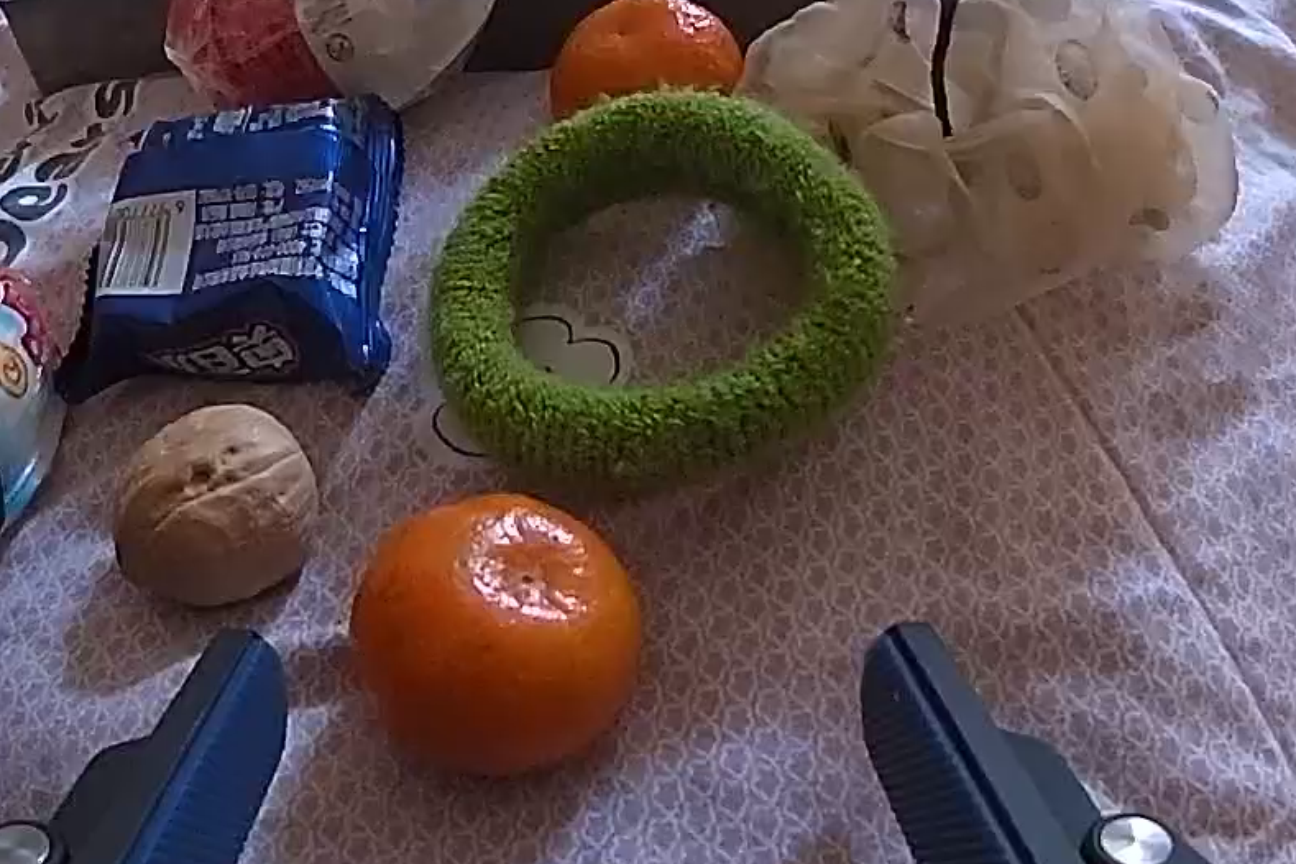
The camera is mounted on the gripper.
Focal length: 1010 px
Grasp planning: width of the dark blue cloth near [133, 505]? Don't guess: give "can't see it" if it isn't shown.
can't see it
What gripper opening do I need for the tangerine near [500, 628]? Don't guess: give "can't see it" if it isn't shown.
The true width of the tangerine near [500, 628] is 0.038 metres.
